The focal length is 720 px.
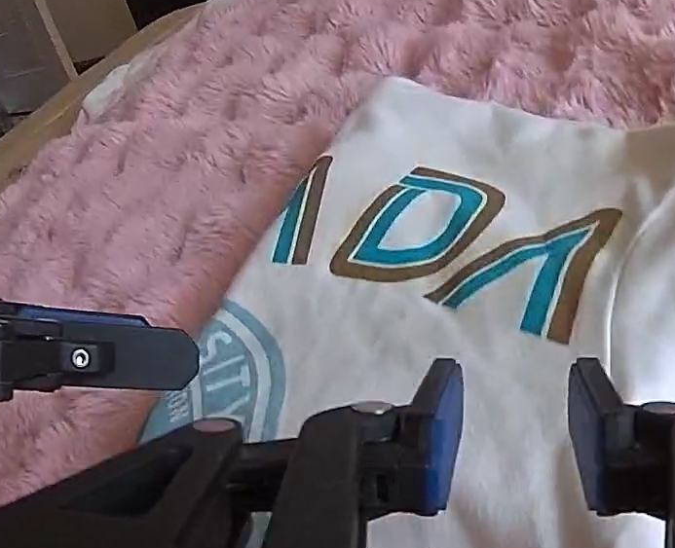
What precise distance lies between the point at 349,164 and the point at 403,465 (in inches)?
12.17

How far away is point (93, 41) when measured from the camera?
2844 mm

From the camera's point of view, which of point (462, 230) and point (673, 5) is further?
point (673, 5)

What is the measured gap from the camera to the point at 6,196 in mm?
661

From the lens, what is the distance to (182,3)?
7.557ft

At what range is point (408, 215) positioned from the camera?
0.35m

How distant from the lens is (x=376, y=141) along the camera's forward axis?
409 millimetres

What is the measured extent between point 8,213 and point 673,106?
0.56 meters

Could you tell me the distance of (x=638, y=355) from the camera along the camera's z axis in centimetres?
22.9

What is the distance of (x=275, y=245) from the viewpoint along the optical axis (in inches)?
14.52

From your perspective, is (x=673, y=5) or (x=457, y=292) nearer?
(x=457, y=292)

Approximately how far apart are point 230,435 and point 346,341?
207mm

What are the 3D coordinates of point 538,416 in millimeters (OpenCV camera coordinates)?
(65, 48, 232)

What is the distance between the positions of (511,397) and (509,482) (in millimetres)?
33

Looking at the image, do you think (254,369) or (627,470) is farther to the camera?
(254,369)

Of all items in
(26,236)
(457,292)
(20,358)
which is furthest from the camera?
(26,236)

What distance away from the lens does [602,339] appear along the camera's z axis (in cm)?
23.9

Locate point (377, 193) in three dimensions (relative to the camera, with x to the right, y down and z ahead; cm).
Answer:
(2.0, -4.1, 37.0)

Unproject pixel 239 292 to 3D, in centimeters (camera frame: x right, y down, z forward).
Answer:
(-4.9, 0.9, 35.8)

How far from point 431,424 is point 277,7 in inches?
28.38

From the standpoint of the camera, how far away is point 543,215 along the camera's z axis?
0.32 m

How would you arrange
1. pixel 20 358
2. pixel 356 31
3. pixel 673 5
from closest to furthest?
pixel 20 358, pixel 673 5, pixel 356 31

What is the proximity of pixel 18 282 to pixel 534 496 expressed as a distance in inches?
16.79
